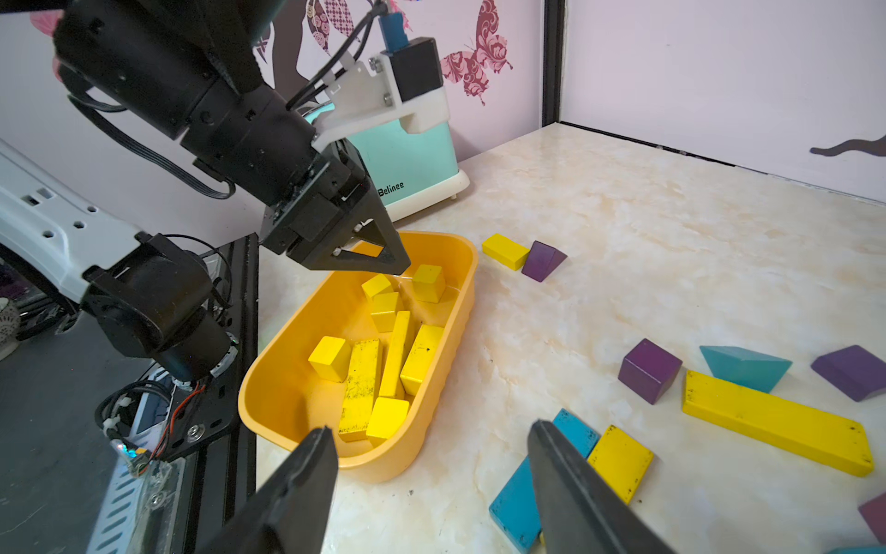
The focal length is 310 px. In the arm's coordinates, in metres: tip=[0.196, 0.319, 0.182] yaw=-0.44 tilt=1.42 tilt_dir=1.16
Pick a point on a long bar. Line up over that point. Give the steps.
Long bar: pixel (777, 424)
Where the gripper would land: below the image
Offset right in the image ≈ 0.208 m
Offset up in the image ≈ 0.067 m
Image right, in the arm's axes = (cos(yaw), sin(yaw)) = (cos(-0.44), sin(-0.44)) = (0.905, -0.426)
Image up, in the arm's axes = (-sin(yaw), cos(yaw)) = (0.426, 0.905)
Move = offset right × image right + offset up × image up = 0.208 × (0.905, -0.426) + 0.067 × (0.426, 0.905) = (0.217, -0.028) m
Goal = tip + move = (0.196, 0.319) + (0.217, -0.028) = (0.413, 0.291) m
Length of the move = √(0.217² + (-0.028)²) = 0.219 m
Lined up to begin with (within 0.02 m)? 0.219 ≥ 0.02, so no
